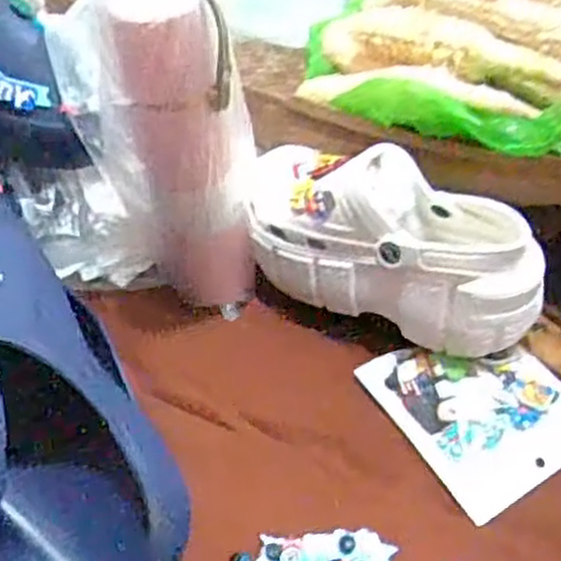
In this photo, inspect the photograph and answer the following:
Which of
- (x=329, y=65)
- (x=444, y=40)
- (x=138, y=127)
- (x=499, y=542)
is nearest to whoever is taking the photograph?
(x=499, y=542)

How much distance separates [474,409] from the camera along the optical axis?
1.683 feet

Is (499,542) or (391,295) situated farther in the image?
(391,295)

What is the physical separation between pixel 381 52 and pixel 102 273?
0.29 m

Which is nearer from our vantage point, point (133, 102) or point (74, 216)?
point (133, 102)

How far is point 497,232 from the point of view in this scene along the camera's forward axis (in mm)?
524

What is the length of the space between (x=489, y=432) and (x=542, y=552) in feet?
0.27

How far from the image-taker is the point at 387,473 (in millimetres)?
510

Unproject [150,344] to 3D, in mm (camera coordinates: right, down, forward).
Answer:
(-99, 49, 592)

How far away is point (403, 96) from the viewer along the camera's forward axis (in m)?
0.55

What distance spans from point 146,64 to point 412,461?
305 mm

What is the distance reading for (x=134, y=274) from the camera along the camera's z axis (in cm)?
65.2

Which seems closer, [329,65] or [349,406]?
[349,406]

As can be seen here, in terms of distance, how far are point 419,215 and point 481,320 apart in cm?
10.1

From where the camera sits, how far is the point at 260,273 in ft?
2.05

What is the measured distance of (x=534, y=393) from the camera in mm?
518

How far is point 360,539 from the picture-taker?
473 mm

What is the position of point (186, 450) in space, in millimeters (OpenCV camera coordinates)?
(-65, 116, 529)

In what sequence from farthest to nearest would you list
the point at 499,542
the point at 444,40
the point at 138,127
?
the point at 444,40, the point at 138,127, the point at 499,542

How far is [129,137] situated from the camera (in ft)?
1.71

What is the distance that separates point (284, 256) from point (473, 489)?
218mm

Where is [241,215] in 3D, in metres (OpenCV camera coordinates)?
(-0.029, -0.049, 0.582)

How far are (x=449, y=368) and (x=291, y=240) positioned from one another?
0.486 ft
